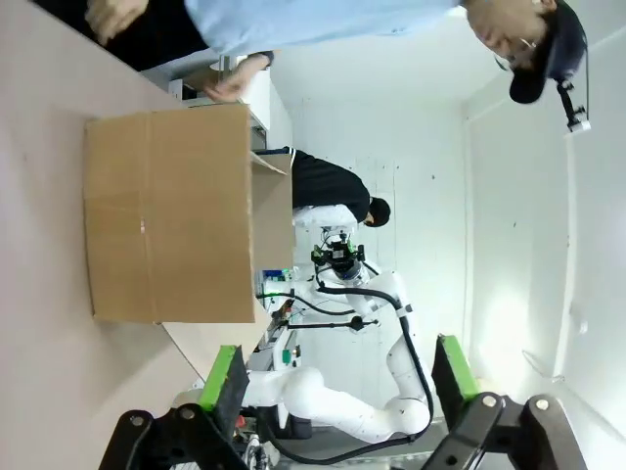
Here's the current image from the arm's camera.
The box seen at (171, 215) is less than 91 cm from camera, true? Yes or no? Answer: Yes
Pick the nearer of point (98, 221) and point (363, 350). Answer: It looks like point (98, 221) is nearer.
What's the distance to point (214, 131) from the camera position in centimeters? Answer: It's roughly 36 cm from the lens.
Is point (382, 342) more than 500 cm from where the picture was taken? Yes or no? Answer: No
